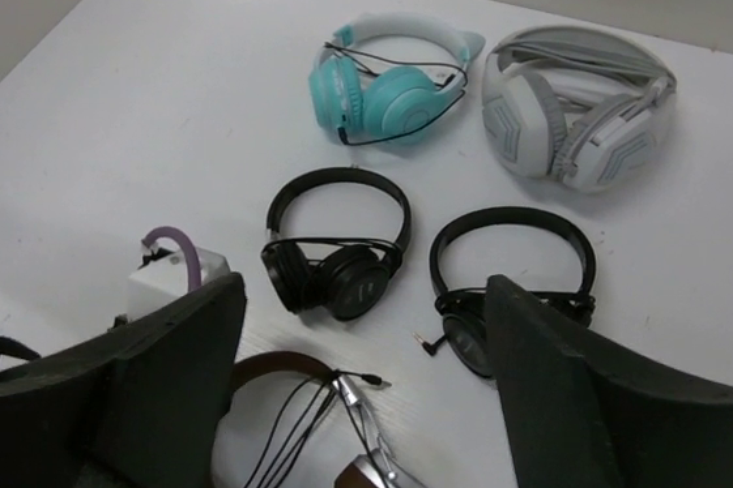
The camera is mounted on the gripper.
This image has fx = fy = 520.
If this photo were rotated 90 degrees clockwise, would the headphones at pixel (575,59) be below or above the headband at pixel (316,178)?
Answer: below
If the photo is rotated 90 degrees clockwise, which ends up farther right: the headband or the headphones?
Answer: the headphones
To move the headphones away from the middle of the image, do I slide it right or left?
Answer: right
